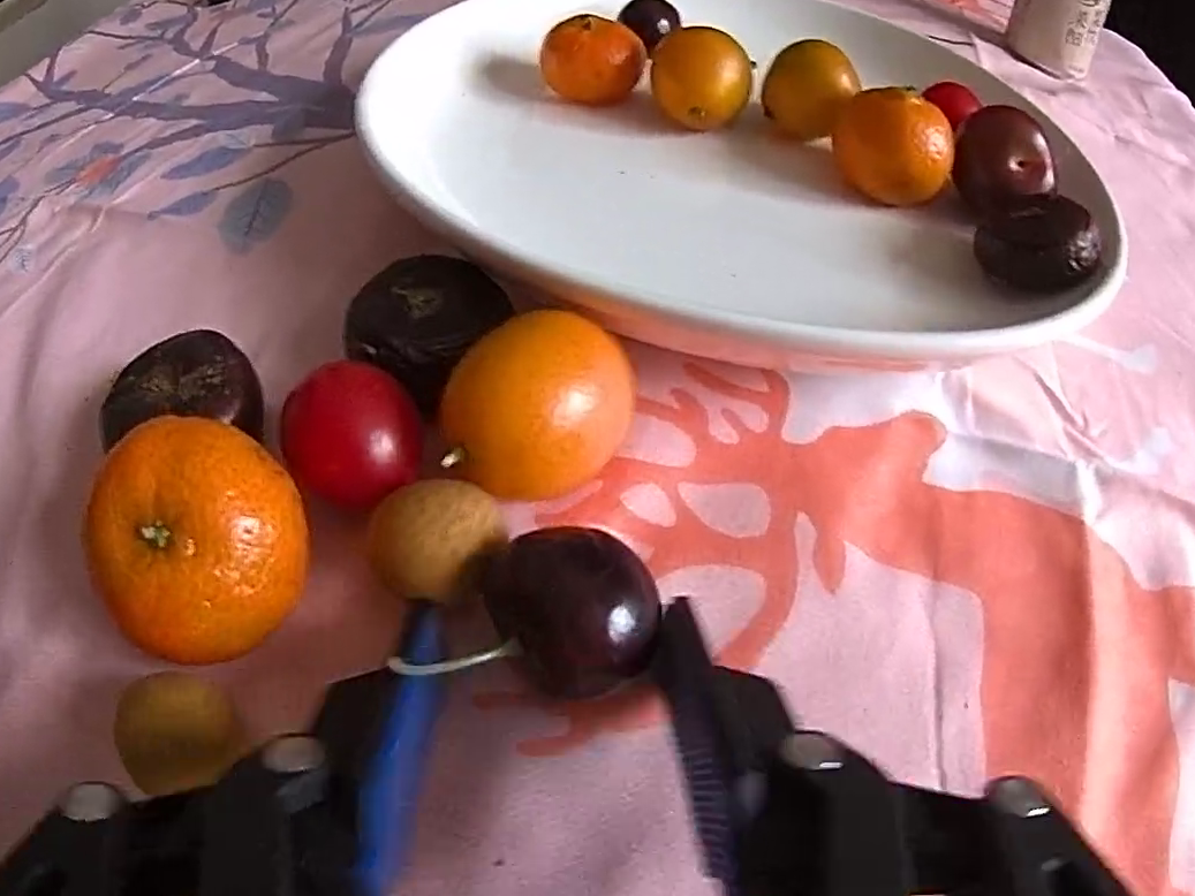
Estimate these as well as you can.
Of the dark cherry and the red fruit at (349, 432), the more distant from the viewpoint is the red fruit.
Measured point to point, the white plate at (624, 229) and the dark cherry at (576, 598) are five inches apart.
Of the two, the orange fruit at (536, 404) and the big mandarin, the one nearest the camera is the big mandarin.
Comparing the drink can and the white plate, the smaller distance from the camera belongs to the white plate.
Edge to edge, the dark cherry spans one inch.
